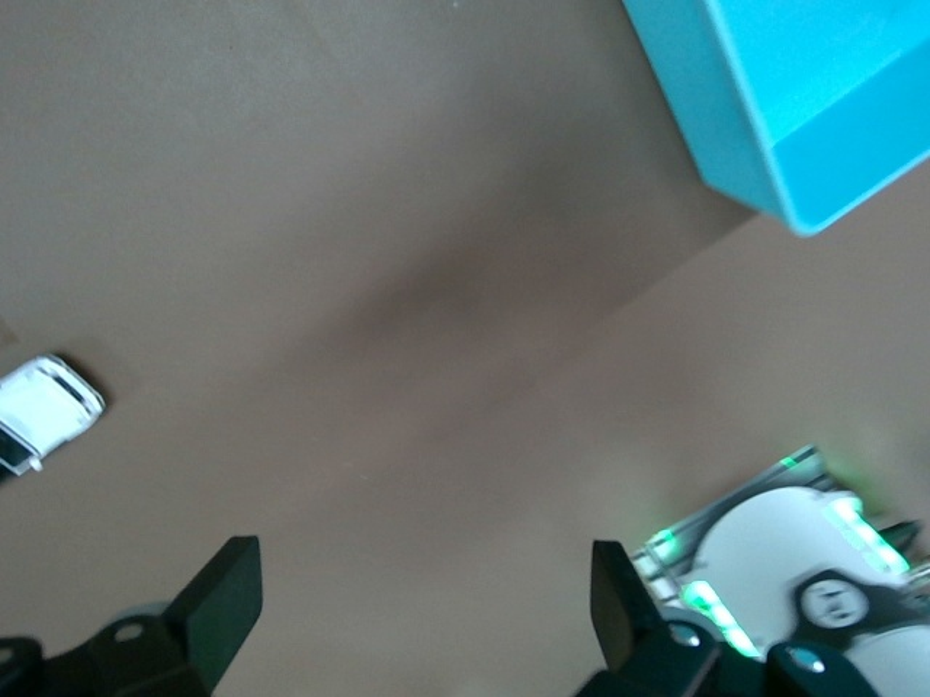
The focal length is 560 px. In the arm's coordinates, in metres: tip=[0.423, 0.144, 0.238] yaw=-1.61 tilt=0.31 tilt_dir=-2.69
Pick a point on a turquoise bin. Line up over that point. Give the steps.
Turquoise bin: pixel (799, 98)
Where the gripper would land: (395, 304)
Gap right in the picture: about 0.276 m
Gap up in the picture: about 0.132 m
Picture right, in the arm's axes = (cos(yaw), sin(yaw)) = (cos(-1.61), sin(-1.61)) = (-0.039, -0.999)
Picture up, in the arm's axes = (-sin(yaw), cos(yaw)) = (0.999, -0.039)
Move = gap right * picture right + gap up * picture up = 0.276 * (-0.039, -0.999) + 0.132 * (0.999, -0.039) = (0.121, -0.281) m
Target = tip + move = (0.423, 0.144) + (0.121, -0.281) = (0.544, -0.137) m
Length of the move = sqrt(0.121^2 + (-0.281)^2) = 0.306 m
Already lined up (within 0.02 m)? 0.306 >= 0.02, so no
